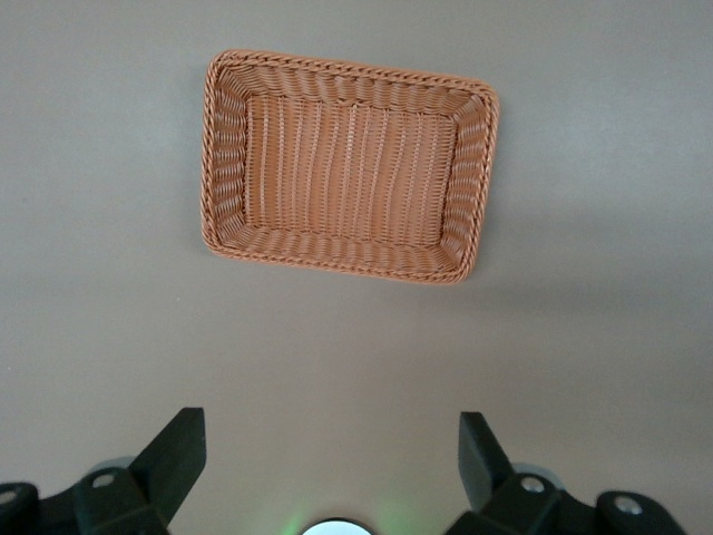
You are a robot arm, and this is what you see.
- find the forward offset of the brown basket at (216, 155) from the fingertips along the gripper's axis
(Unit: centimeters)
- Roughly 37.9 cm ahead of the tips.
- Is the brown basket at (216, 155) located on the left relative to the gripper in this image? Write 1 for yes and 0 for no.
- 1
